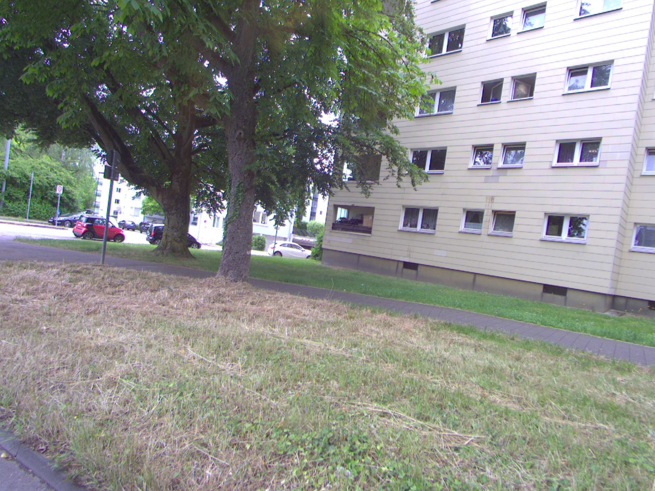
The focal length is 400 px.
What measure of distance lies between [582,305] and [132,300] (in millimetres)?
14335

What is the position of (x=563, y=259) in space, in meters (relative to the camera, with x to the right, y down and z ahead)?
(8.55, 0.50, 14.58)

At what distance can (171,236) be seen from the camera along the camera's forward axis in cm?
1542

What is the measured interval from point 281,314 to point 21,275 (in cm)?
476

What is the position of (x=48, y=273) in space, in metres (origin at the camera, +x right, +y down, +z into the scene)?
(-5.33, 0.51, 7.73)

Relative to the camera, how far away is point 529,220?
15453mm

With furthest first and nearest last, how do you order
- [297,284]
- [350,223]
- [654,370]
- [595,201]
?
1. [350,223]
2. [595,201]
3. [297,284]
4. [654,370]

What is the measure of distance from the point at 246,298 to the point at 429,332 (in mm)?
3148

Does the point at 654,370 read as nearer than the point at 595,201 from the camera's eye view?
Yes

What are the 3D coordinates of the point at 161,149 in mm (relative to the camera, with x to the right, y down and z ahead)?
(-6119, -3402, 15041)

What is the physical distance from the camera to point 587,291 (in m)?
14.0

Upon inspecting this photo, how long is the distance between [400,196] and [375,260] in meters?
3.32

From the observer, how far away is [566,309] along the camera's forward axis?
1305cm

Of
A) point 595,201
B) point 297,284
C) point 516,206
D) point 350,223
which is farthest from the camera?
point 350,223

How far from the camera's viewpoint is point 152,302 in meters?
6.10

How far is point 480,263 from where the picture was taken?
1659 centimetres

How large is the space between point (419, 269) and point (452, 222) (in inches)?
99.5

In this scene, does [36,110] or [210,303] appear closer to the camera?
[210,303]

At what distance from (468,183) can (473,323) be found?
10.3m

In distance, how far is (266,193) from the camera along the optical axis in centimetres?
1817

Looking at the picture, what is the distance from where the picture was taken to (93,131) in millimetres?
16645

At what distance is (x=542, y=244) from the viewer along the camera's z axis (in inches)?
595

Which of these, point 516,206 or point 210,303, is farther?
point 516,206
